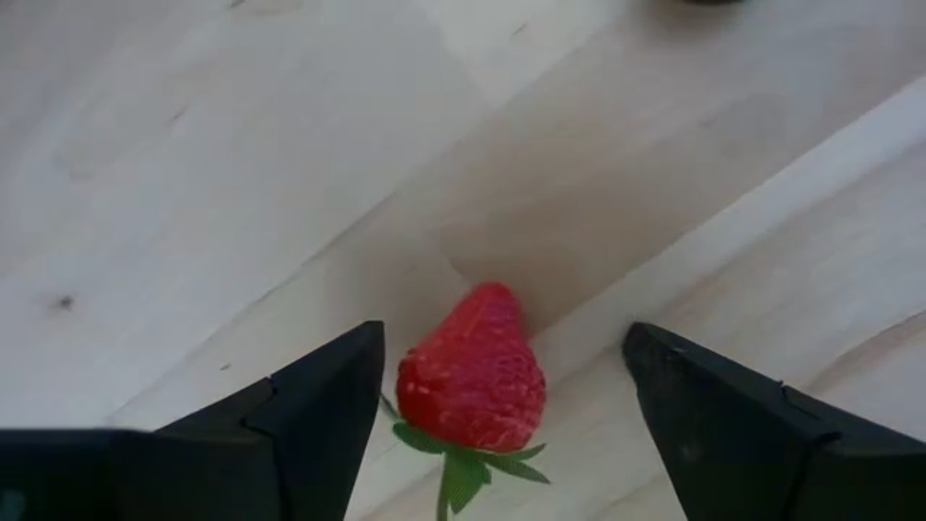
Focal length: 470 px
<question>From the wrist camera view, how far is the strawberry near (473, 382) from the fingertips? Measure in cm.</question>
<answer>2.0 cm</answer>
